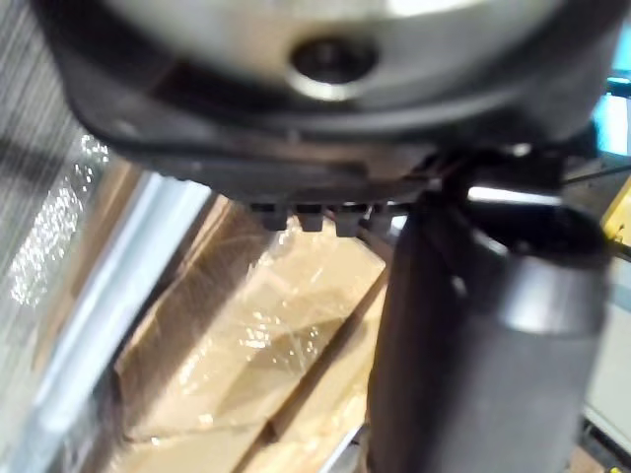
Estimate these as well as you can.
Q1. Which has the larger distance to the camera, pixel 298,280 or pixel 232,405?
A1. Pixel 232,405

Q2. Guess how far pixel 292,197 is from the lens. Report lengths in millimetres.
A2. 69 mm

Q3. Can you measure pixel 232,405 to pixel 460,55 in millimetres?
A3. 272 mm

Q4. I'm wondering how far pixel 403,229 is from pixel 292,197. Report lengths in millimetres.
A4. 27 mm

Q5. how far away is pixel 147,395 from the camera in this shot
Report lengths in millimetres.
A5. 200 mm

